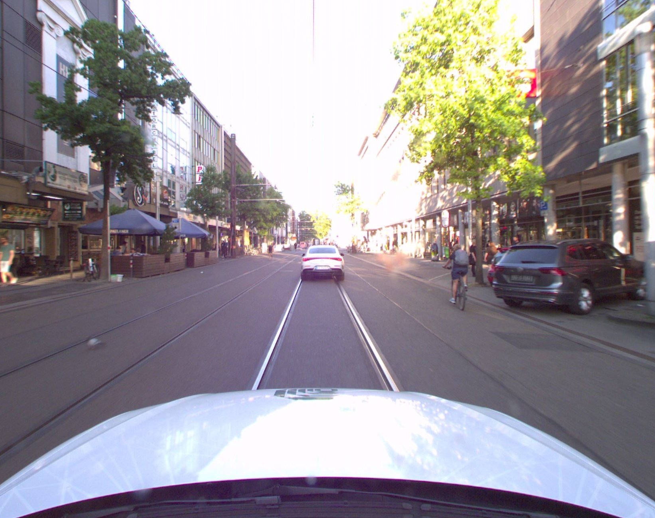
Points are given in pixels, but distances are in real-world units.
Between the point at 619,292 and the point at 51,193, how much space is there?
19105 mm

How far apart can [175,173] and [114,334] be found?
31977 millimetres

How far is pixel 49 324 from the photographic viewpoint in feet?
23.8

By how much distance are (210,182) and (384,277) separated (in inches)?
790

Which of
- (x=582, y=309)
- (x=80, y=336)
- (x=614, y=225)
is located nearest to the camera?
(x=80, y=336)

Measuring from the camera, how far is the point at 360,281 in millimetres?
15820

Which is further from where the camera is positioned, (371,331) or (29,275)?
(29,275)

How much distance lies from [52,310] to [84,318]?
66.0 inches

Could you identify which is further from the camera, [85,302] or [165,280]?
[165,280]

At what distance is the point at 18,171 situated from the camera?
16009 millimetres

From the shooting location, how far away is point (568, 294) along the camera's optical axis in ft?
28.9

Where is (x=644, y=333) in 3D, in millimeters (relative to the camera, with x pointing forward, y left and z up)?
(7264, -5481, -1255)

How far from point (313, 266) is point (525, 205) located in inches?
441

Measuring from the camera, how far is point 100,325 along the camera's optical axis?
288 inches

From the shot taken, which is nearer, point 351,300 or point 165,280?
point 351,300

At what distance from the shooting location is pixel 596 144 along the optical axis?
13.9 m

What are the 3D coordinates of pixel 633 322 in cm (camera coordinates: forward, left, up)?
(787, -576, -116)

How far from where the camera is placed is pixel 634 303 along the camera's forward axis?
10167mm

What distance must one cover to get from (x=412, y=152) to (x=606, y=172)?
697 cm

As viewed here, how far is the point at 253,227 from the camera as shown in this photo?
61.9 metres

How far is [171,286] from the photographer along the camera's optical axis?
13.9 meters

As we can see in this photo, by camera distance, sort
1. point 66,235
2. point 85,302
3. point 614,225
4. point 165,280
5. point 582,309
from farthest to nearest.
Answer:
point 66,235, point 165,280, point 614,225, point 85,302, point 582,309

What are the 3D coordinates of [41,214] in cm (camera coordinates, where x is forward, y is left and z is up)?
(1693, 1329, 202)
